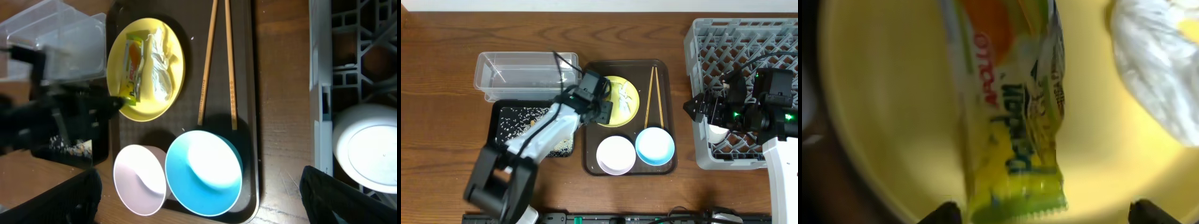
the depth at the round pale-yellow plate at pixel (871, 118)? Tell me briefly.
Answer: Looks like 124 mm.
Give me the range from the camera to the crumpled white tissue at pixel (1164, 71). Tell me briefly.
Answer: Close to 119 mm.
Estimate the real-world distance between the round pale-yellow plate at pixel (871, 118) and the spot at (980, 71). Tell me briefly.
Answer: Estimated: 45 mm.
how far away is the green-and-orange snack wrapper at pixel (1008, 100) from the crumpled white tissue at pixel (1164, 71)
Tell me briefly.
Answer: That's roughly 67 mm.
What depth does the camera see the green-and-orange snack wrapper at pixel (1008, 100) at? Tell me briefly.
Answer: I'd estimate 131 mm.
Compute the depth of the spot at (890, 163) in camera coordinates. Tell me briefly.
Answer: It's about 125 mm away.
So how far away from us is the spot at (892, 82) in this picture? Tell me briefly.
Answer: Looks like 129 mm.
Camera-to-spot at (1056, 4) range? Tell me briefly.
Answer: 130 mm or so.
